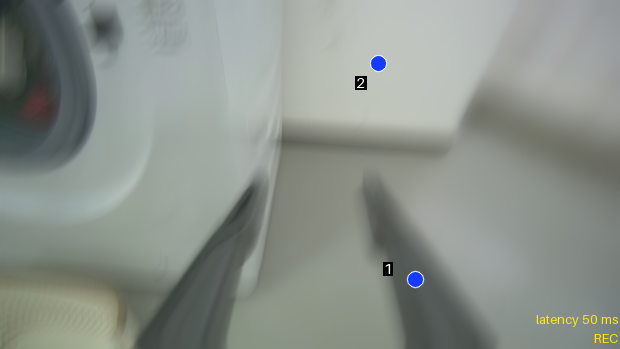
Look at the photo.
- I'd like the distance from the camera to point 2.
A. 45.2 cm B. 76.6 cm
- B.
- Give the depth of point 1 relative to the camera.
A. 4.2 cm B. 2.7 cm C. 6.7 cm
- C.
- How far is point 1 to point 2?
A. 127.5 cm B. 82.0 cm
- B.
